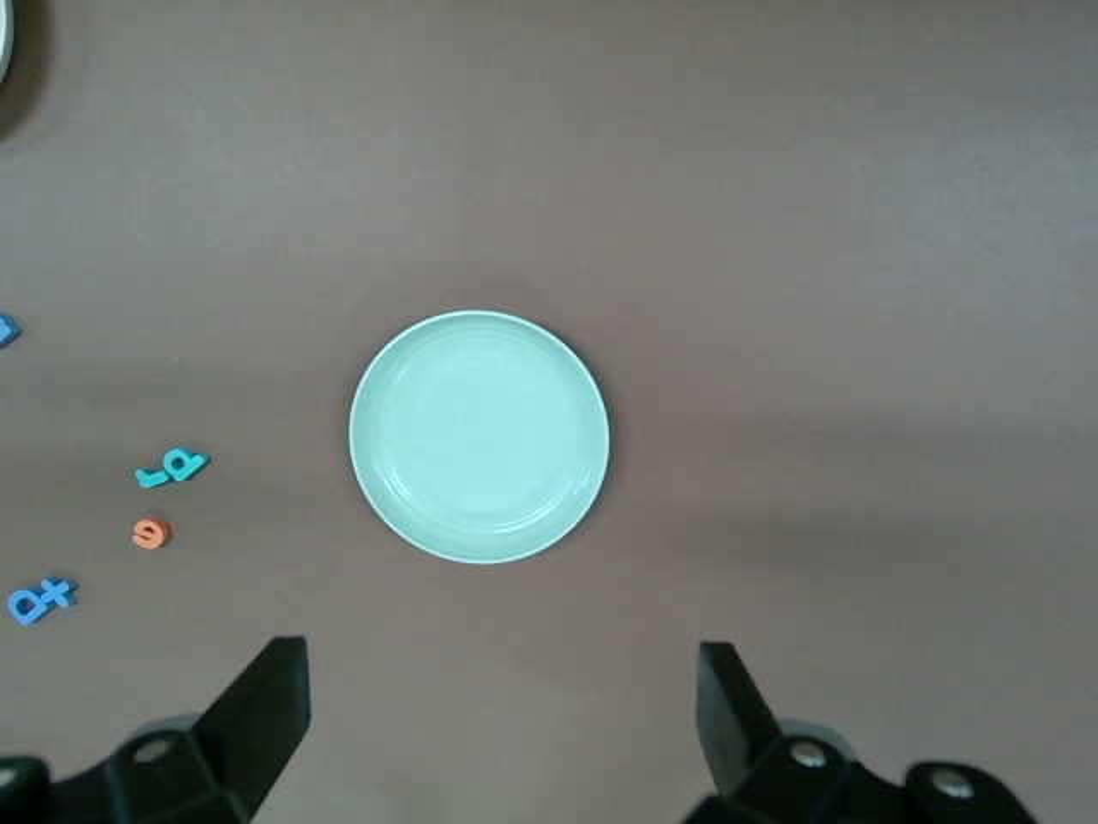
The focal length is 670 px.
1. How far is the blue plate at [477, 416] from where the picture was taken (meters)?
0.519 m
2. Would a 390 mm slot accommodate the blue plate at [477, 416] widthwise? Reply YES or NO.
YES
